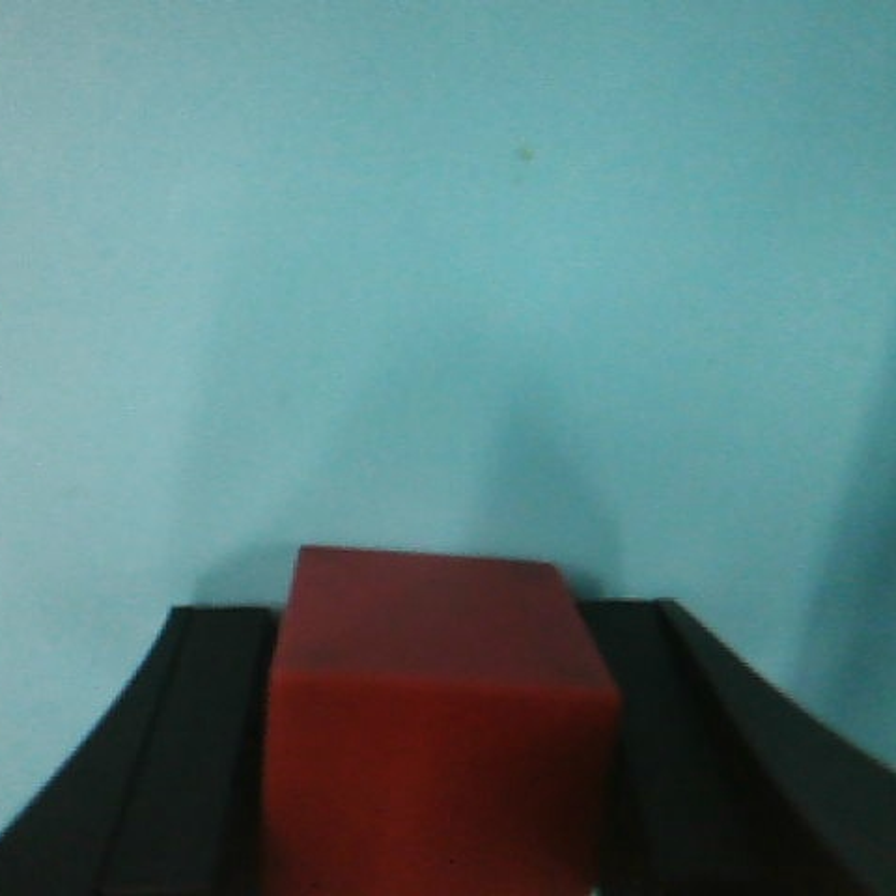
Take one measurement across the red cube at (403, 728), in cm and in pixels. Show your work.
Actual span ≈ 3.5 cm
Endpoints: (266, 719), (613, 742)
Apparent span = √((613 − 266)² + (742 − 719)²) = 348 px
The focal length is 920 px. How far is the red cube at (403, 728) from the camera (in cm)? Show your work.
Depth = focal length × actual span / apparent span = 920 × 3.5 / 348 = 9.3 cm
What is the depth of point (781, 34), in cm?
12.6
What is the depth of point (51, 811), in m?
0.079
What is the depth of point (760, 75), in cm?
12.7
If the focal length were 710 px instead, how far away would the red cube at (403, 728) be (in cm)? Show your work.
Depth = focal length × actual span / apparent span = 710 × 3.5 / 348 = 7.1 cm
